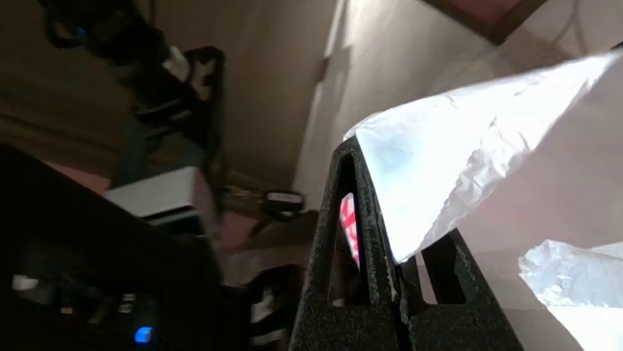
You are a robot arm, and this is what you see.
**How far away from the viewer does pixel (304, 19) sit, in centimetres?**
around 148.0cm

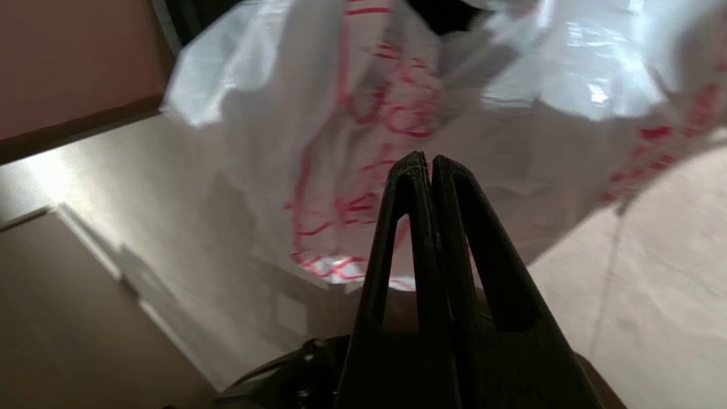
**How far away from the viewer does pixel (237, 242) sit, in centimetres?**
around 90.8cm

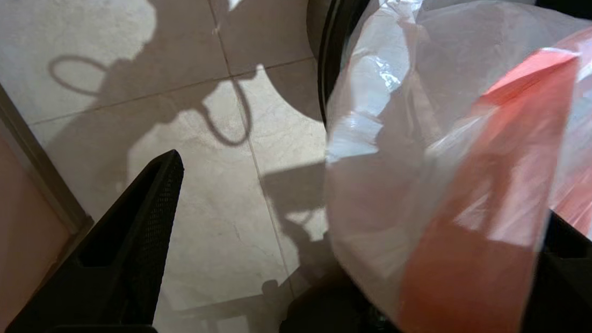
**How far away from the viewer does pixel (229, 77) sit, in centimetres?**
around 50.4cm

